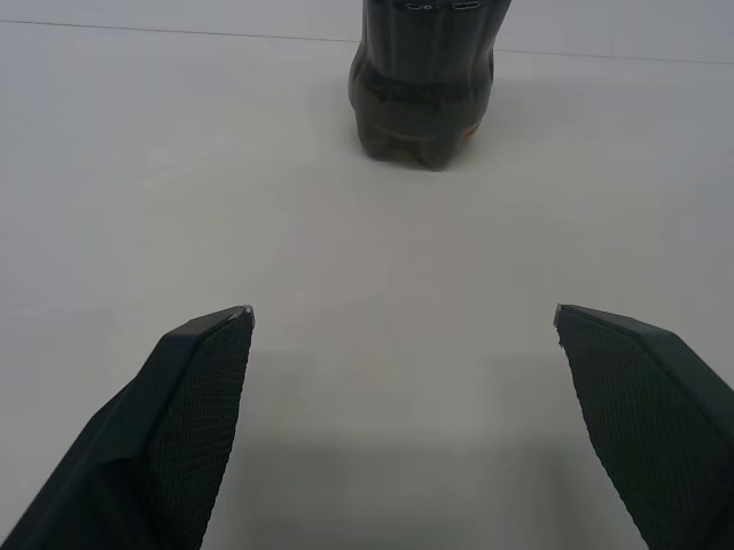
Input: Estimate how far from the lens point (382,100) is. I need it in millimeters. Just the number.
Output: 163
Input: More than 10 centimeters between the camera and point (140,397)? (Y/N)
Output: N
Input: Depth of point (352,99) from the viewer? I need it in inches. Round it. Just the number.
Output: 7
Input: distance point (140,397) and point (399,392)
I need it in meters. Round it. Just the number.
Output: 0.08
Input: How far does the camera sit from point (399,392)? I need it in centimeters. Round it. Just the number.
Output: 13
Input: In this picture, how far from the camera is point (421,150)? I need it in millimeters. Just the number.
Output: 181
